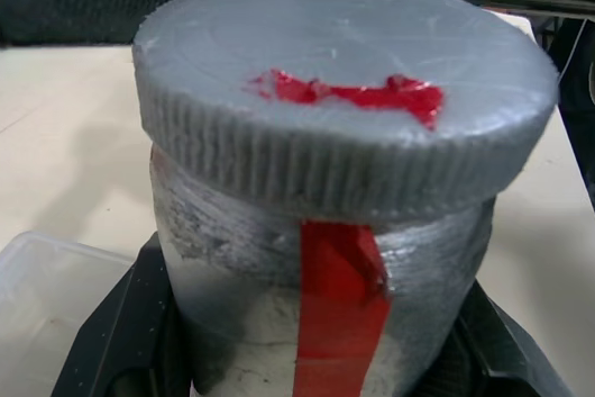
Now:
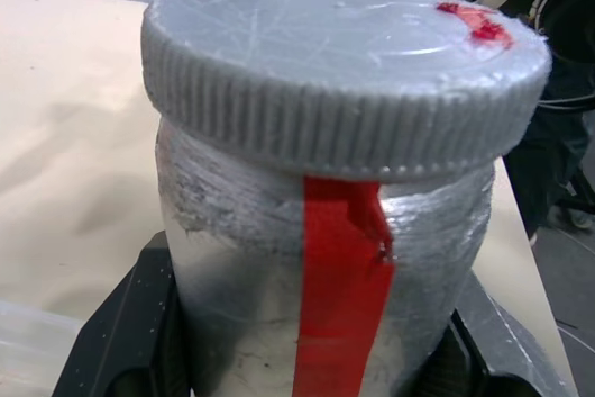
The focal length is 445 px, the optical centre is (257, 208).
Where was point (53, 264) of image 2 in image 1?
[98, 206]
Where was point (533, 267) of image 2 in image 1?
out of view
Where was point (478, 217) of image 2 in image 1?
on the gripper
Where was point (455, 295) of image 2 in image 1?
on the gripper
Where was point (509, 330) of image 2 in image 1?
on the gripper
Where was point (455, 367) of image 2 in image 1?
on the gripper
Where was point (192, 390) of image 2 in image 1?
on the gripper
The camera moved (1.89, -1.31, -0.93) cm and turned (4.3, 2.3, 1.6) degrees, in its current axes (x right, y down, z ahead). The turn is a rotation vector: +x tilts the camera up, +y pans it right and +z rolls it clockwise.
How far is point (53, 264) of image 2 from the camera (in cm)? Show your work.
Same point in image 1: (98, 206)
Lens distortion: small
Without the rotation = (98, 206) rotated by (-4.3, -2.3, -1.6) degrees = (78, 244)
Shift in x = 78 - 53 = 25 px
Pixels from centre = 78 - 257 = -179 px
Depth = (focal length · move right - pixels from centre · move ahead) / shift = (445 · 1.89 - (-179) · (-0.93)) / 25 = (841.05 - 166.47) / 25 = 674.58 / 25 = 27.0 cm
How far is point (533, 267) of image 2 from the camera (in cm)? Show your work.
Same point in image 1: out of view, so can't triangulate
Depth by eye ≈ 29.5 cm
